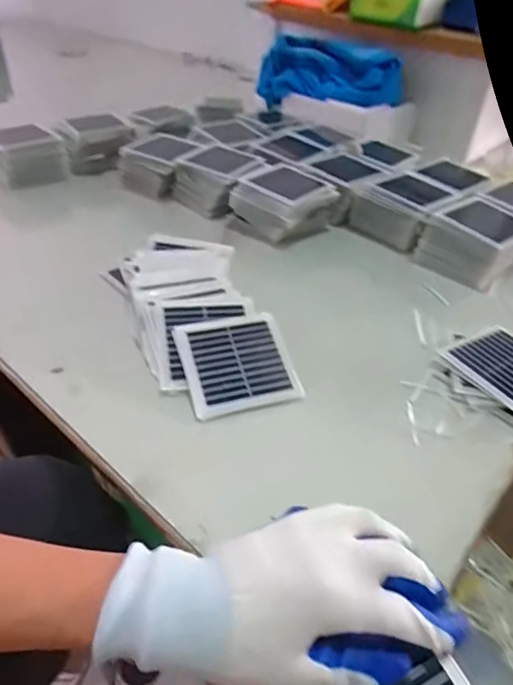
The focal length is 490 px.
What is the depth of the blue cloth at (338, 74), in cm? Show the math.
Endpoints: (259, 70), (402, 70)
Physical size ~ 26.8 cm
Size in pixels = 402 - 259 = 143 px
Distance from the camera = focal length * physical size / size in pixels = 490 * 26.8 / 143 = 91.8 cm
